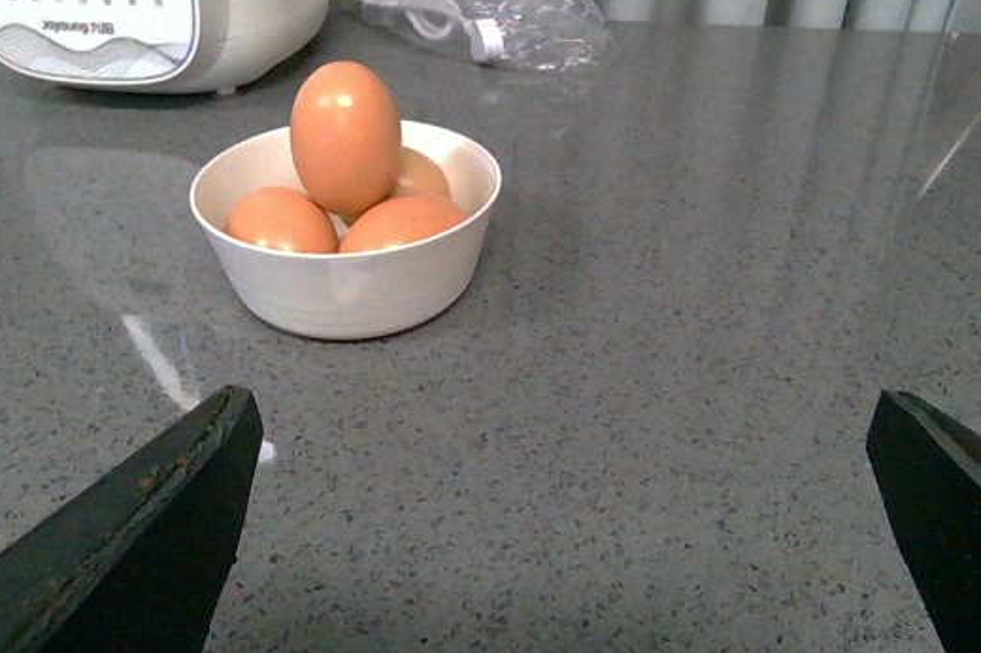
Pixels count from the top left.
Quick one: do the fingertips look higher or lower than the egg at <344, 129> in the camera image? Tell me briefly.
In the camera image, the fingertips appear lower than the egg at <344, 129>.
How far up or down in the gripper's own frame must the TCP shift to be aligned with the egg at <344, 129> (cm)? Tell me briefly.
It's 3.3 centimetres down in the gripper's frame.
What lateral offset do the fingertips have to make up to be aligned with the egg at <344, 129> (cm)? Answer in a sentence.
The left/right displacement of the egg at <344, 129> relative to the tool tip is 6.2 centimetres to the left.
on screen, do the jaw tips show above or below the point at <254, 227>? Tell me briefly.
The jaw tips appear below the point at <254, 227> in the picture.
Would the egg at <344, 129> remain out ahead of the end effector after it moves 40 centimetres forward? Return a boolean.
False
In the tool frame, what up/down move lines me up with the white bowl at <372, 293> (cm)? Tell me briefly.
The gripper should go 7.7 centimetres down.
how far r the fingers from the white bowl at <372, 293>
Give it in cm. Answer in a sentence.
The Euclidean distance from the gripper fingertips to the white bowl is 16.8 centimetres.
